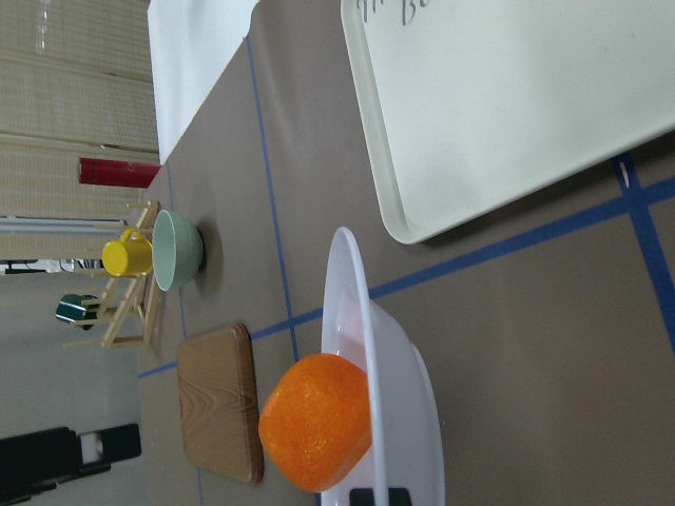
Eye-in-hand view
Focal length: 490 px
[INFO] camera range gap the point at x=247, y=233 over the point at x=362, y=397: 440 mm
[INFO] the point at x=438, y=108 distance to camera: 381 mm
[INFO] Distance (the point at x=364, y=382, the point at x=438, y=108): 234 mm
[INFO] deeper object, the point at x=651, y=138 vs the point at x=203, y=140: the point at x=203, y=140
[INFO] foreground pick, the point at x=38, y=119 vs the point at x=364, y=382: the point at x=364, y=382
